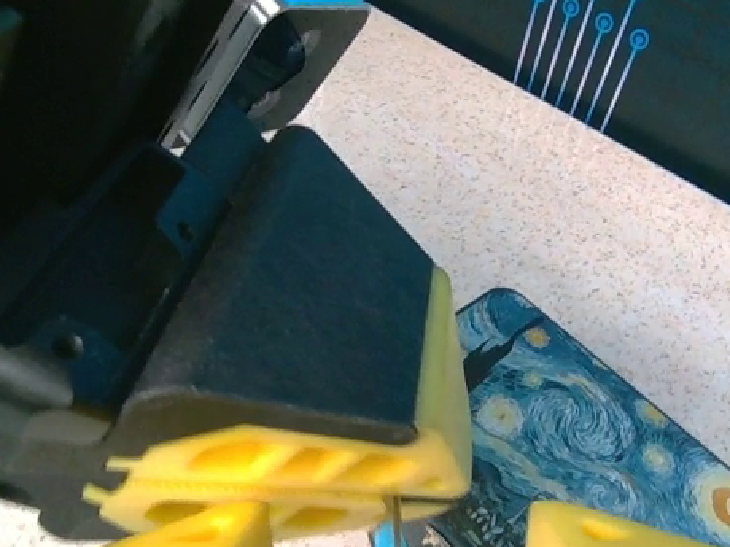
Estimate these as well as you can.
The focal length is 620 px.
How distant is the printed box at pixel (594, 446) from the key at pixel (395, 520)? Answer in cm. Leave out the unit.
21.4
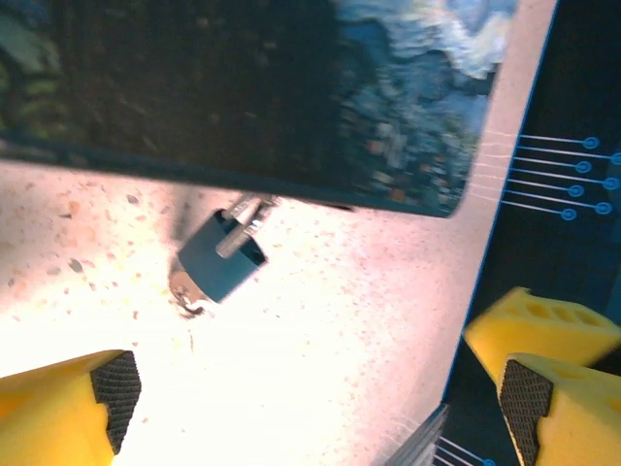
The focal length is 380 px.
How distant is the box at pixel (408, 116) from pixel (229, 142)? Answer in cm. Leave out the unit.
5.9
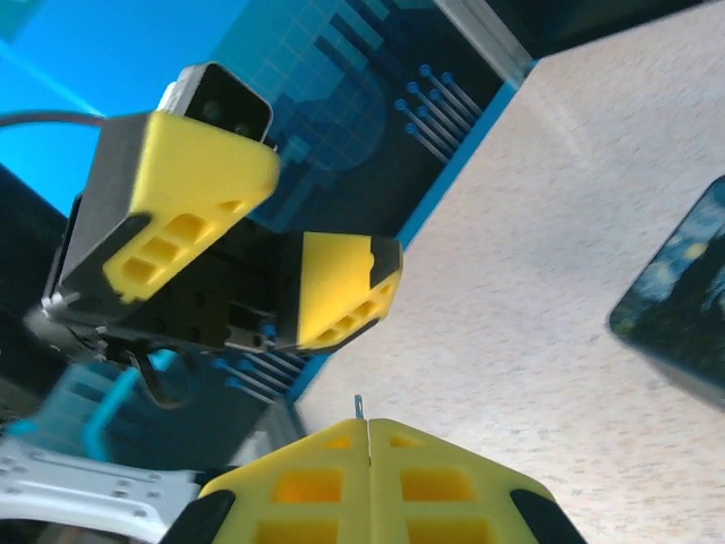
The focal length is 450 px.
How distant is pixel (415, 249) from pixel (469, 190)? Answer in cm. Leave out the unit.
12.3
